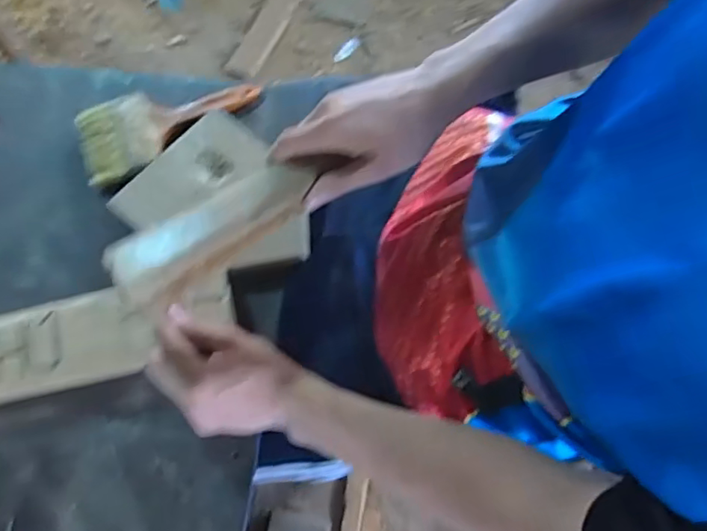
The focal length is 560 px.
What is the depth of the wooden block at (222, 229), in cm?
44.1
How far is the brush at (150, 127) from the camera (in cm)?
59.7
